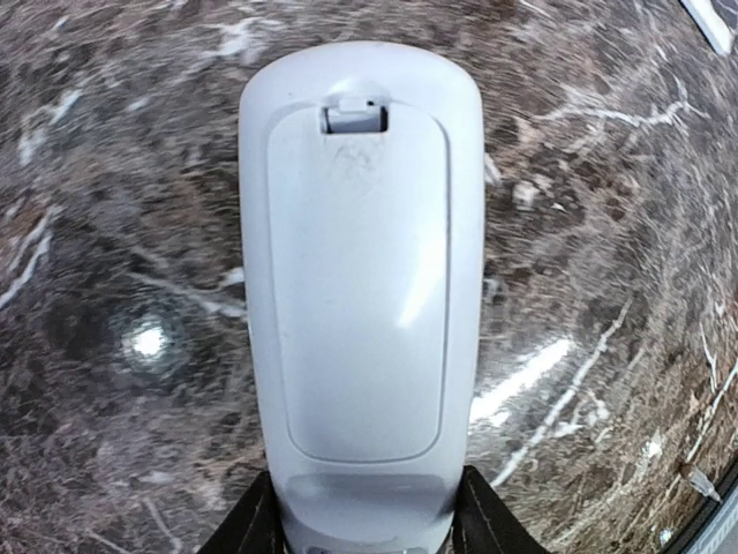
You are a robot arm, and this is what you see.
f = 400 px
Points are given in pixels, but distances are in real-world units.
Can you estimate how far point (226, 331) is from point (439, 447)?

113 mm

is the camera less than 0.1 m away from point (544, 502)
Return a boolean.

false

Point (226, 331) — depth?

156 mm

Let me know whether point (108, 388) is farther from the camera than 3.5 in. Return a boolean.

true

